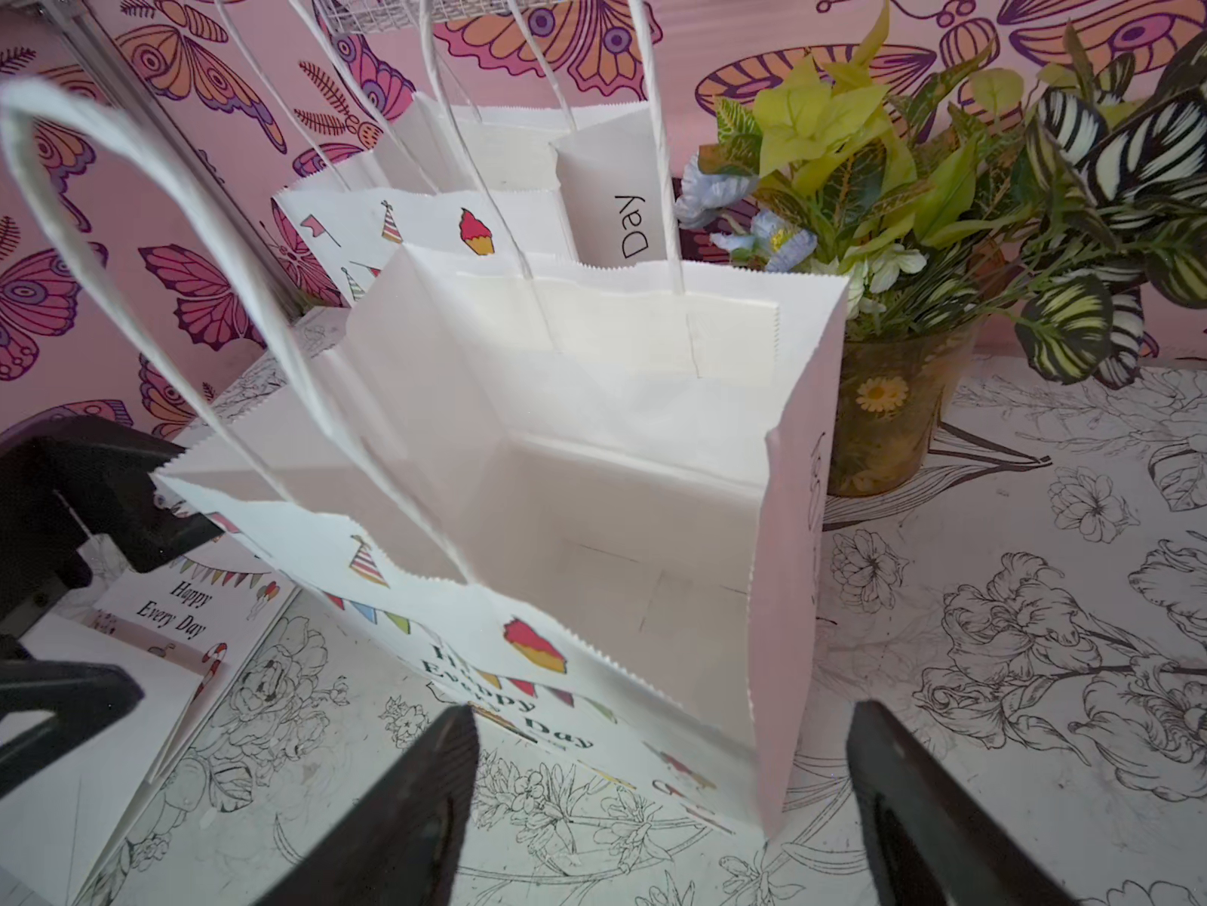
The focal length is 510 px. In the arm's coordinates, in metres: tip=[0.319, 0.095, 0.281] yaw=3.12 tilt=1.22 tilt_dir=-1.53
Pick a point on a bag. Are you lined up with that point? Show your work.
Bag: at (605, 439)
Where the gripper would land if it went straight down: (746, 885)
Gap right in the image ≈ -0.051 m
Gap up in the image ≈ 0.171 m
Image right, in the arm's axes = (cos(yaw), sin(yaw)) = (cos(3.12), sin(3.12)) = (-1.000, 0.022)
Image up, in the arm's axes = (-sin(yaw), cos(yaw)) = (-0.022, -1.000)
Move = gap right × image right + gap up × image up = -0.051 × (-1.000, 0.022) + 0.171 × (-0.022, -1.000) = (0.047, -0.172) m
New position = tip + move = (0.319, 0.095) + (0.047, -0.172) = (0.366, -0.077) m
Length of the move = √(0.047² + (-0.172)²) = 0.178 m
Lined up (within 0.02 m)? 0.178 ≥ 0.02, so no
